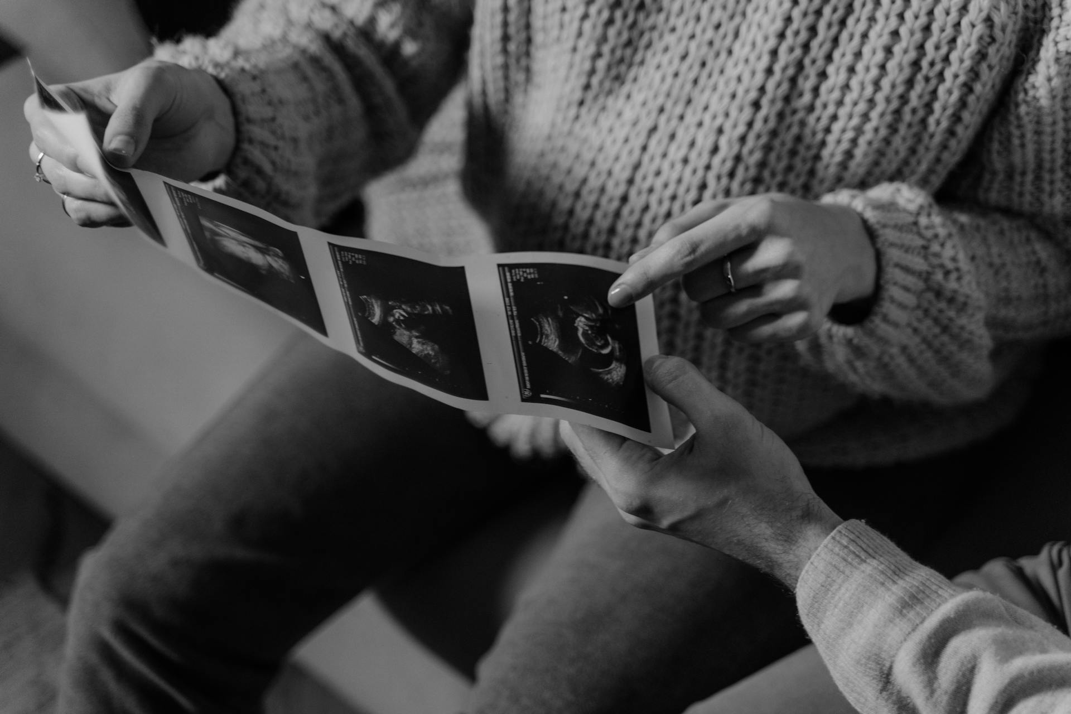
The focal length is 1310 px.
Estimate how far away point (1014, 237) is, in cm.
79.6
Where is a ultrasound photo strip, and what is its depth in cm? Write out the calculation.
Pixel: (434, 312)
Edge pixels: (138, 192), (665, 406)
Size in pixels = sqrt((665 - 138)**2 + (406 - 192)**2) = 569 px
Physical size ~ 31.0 cm
Distance = focal length * physical size / size in pixels = 1310 * 31.0 / 569 = 71.4 cm
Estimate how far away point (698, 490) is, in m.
0.687
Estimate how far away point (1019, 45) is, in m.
0.732
